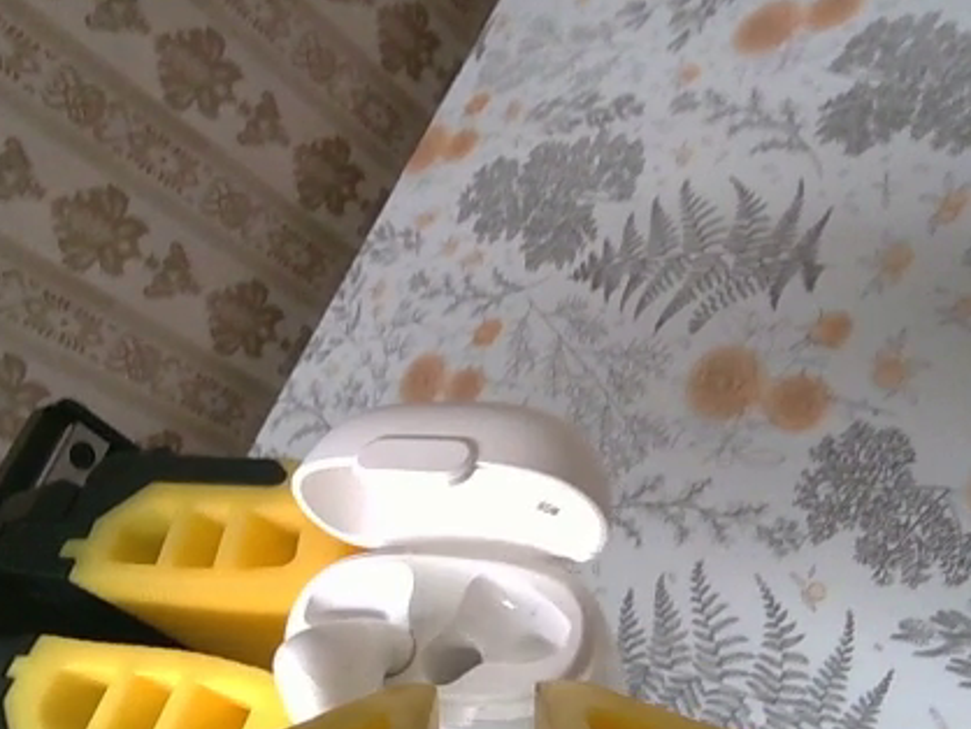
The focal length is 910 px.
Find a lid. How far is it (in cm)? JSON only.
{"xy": [400, 477], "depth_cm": 11.4}
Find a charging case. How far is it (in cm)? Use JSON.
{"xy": [472, 504], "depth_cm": 11.5}
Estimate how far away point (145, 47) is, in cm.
65.6
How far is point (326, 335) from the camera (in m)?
0.700
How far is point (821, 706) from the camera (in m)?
0.362
